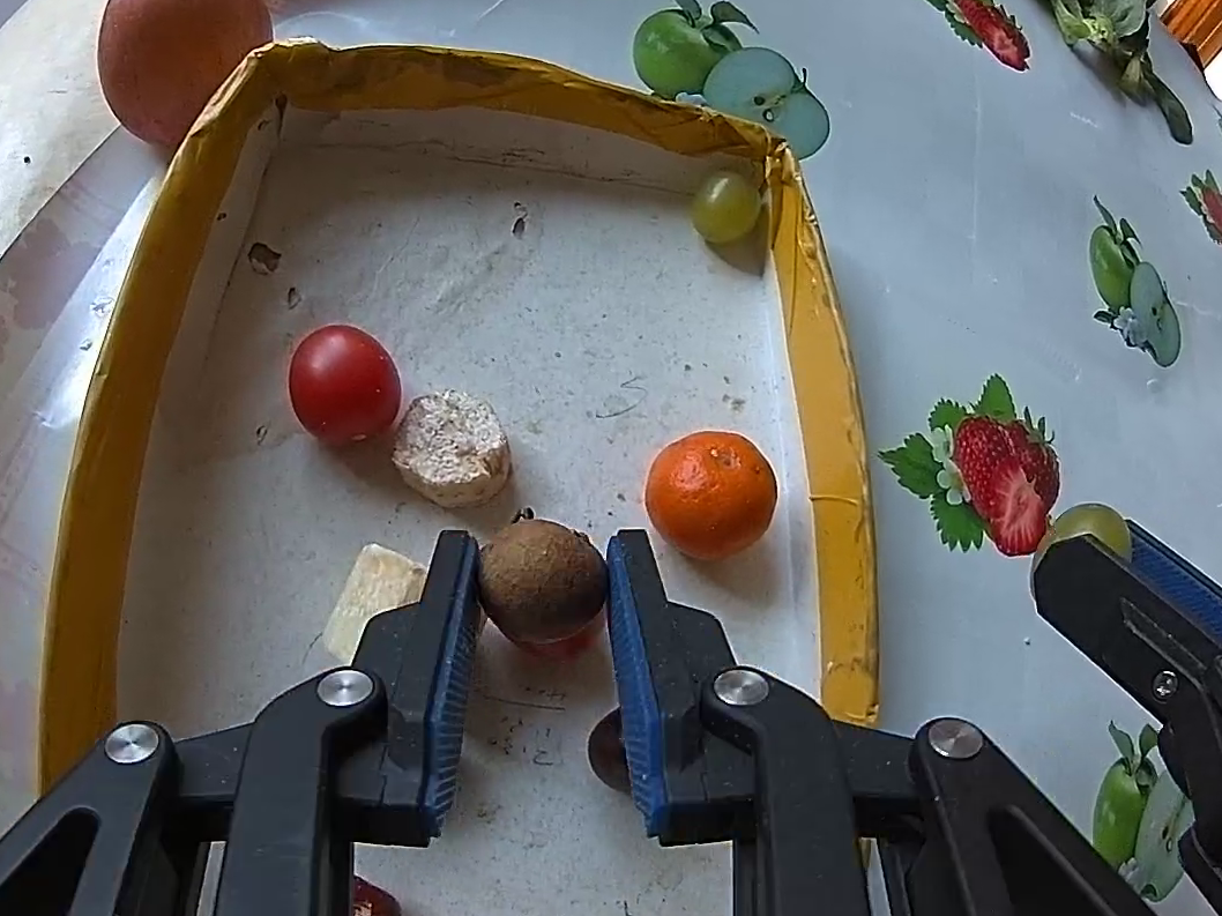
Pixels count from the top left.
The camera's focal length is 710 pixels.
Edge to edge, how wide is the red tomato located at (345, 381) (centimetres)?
2.9 centimetres
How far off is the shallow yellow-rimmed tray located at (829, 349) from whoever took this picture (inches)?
7.6 inches
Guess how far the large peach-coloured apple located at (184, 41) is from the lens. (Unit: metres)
0.199 metres
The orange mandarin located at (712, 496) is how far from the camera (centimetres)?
17.5 centimetres
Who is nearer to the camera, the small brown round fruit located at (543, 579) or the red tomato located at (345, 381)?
the small brown round fruit
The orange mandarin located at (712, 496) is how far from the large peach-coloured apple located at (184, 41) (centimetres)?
21.7 centimetres
